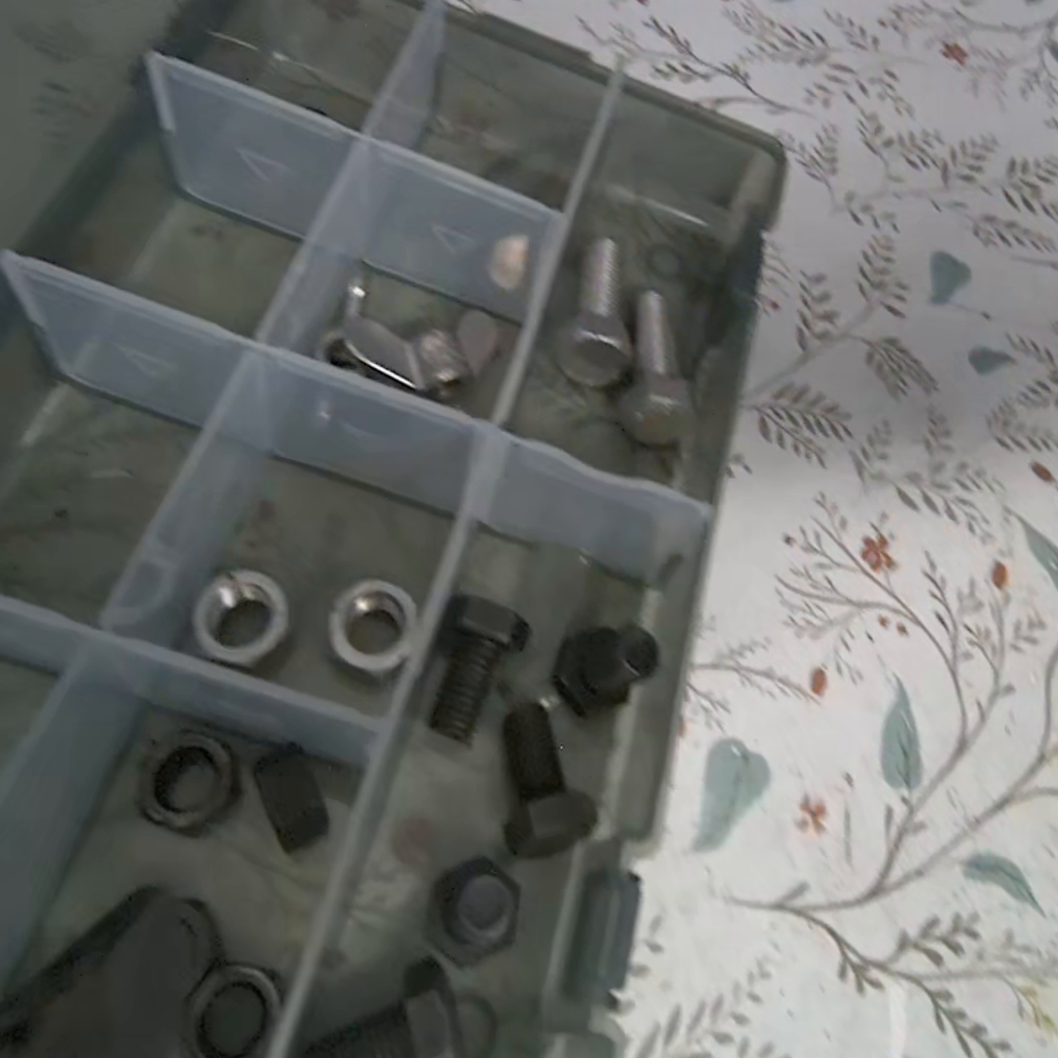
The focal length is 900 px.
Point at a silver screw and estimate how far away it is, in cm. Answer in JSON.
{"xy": [593, 355], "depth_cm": 29.5}
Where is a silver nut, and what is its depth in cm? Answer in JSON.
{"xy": [239, 616], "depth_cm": 24.9}
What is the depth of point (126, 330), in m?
0.23
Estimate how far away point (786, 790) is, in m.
0.27
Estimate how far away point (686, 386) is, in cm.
29.0
